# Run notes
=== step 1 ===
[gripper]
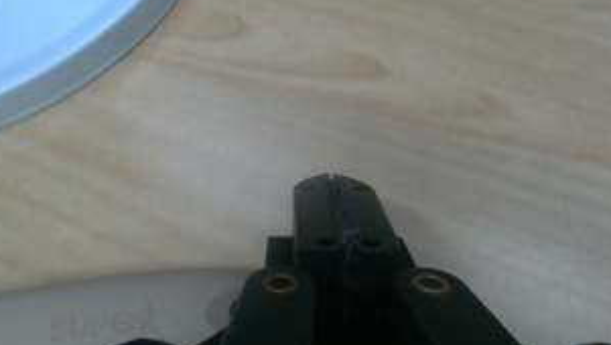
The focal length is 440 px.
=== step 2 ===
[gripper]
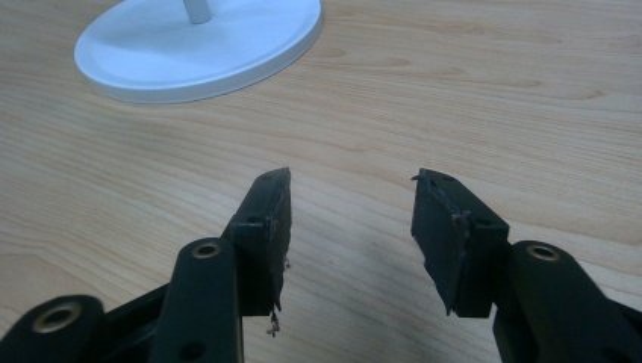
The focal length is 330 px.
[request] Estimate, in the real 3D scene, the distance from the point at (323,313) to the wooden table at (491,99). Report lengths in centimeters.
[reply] 16 centimetres.
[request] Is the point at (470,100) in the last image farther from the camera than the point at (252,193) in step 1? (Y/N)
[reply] Y.
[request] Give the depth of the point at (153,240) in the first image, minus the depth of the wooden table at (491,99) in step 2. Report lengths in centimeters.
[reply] -8 centimetres.
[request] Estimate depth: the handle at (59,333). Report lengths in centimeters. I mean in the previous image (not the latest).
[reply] 11 centimetres.
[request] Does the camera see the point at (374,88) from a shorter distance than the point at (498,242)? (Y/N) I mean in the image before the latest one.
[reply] N.
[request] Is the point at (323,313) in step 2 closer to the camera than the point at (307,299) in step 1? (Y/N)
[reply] N.
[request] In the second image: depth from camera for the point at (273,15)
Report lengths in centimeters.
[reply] 28 centimetres.
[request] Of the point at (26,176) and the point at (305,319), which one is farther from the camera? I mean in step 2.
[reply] The point at (26,176).
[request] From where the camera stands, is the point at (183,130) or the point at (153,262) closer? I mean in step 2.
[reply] The point at (153,262).
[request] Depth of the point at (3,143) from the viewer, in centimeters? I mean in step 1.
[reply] 14 centimetres.
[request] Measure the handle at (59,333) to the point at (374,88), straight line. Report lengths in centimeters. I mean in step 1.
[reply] 11 centimetres.
